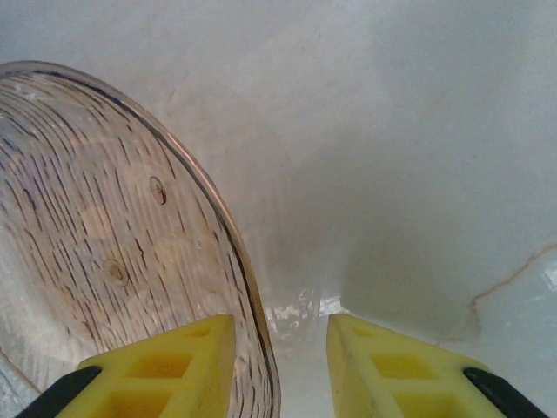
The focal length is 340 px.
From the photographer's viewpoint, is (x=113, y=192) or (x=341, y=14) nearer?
(x=341, y=14)

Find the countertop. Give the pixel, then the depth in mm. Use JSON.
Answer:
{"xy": [418, 131], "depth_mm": 74}

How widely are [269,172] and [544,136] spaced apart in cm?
6.0

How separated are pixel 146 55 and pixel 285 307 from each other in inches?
3.28

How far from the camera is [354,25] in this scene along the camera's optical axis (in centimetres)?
7.1

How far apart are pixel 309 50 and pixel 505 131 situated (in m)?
0.044

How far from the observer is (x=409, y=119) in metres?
0.074

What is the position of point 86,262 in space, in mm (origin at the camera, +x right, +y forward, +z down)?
(-77, 137, 22)

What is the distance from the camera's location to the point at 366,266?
0.299ft

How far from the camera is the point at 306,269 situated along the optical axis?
0.324 feet

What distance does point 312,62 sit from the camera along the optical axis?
7.7 centimetres

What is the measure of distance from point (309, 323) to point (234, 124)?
0.209 ft

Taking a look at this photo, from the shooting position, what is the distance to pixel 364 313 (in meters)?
0.097

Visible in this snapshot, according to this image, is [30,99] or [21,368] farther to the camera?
[21,368]

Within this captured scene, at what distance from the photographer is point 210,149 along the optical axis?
0.095m

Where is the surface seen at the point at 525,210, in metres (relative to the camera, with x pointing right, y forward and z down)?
(0.053, 0.072, 0.000)

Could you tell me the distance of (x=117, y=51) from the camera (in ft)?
0.310

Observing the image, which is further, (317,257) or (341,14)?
(317,257)

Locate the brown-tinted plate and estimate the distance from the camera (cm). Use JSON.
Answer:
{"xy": [113, 218], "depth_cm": 12.1}
